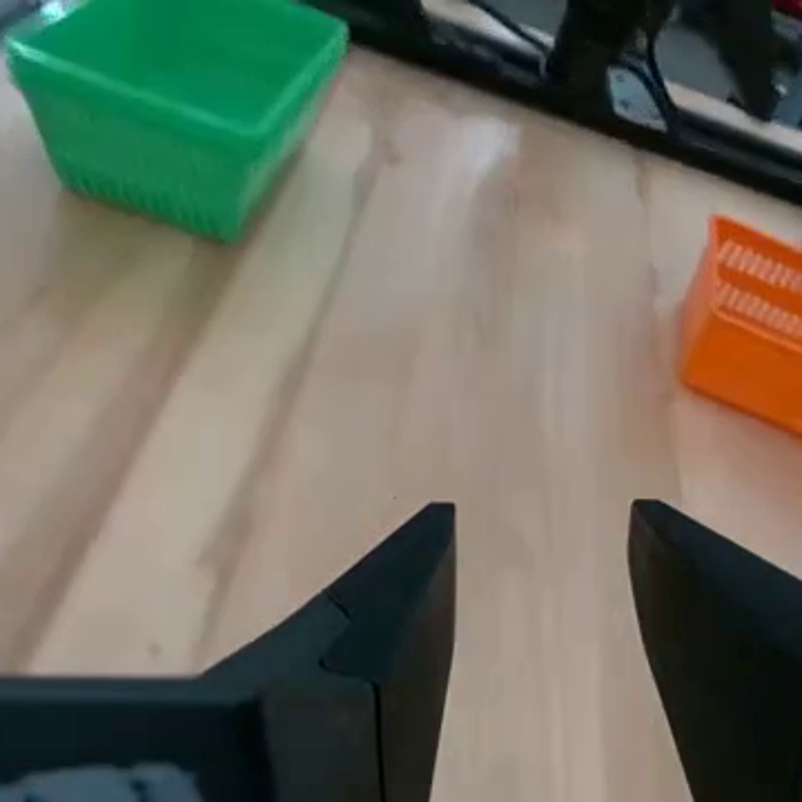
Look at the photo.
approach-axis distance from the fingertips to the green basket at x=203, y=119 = 231 millimeters
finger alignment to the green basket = 125 millimeters left / 62 millimeters up
